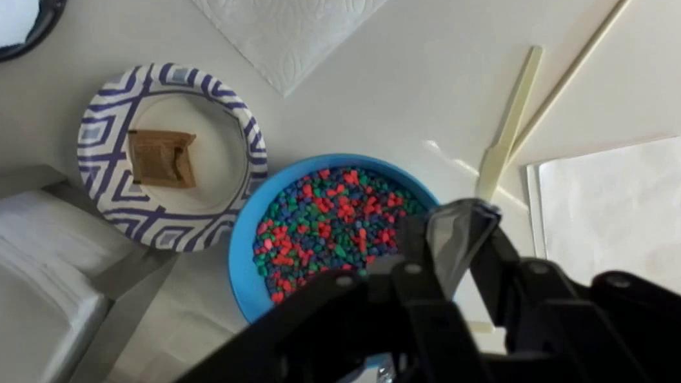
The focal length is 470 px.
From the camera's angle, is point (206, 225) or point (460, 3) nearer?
point (460, 3)

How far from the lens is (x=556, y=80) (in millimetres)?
375

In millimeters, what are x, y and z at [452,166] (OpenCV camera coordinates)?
(95, -21, 397)

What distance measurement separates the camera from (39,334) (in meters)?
0.303

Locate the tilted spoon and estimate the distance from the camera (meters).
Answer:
(458, 237), 0.152 meters

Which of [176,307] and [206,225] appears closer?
[206,225]

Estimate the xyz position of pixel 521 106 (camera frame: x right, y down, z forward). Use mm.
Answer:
(146, -69, 379)

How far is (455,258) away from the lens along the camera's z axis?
0.150 m

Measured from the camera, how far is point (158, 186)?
1.367ft

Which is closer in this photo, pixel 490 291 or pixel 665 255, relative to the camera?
pixel 490 291

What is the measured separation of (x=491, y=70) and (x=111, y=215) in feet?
1.070

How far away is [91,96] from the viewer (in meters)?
0.415

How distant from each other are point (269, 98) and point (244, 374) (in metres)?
0.334

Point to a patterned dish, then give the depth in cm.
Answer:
[167, 235], 39.5 cm

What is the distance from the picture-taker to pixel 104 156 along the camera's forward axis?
0.391 m

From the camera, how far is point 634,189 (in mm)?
389

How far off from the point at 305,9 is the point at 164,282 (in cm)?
27.4

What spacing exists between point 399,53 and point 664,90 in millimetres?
214

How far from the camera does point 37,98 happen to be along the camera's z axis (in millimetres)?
420
